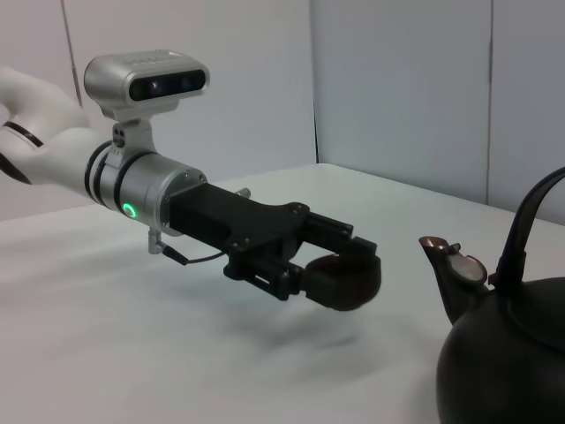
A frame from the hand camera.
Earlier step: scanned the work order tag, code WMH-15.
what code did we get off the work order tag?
WMH-15
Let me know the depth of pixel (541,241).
~56.1 cm
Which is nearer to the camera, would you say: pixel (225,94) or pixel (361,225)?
pixel (361,225)
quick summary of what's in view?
A white robot arm with a camera on its wrist holds a dark rounded object in its black gripper, near a black teapot on a white table.
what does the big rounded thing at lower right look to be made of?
Looks like dark metal, maybe cast iron.
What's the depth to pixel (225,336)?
~41.3 cm
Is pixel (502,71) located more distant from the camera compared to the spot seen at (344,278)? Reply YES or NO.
YES
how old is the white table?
can't tell from the photo
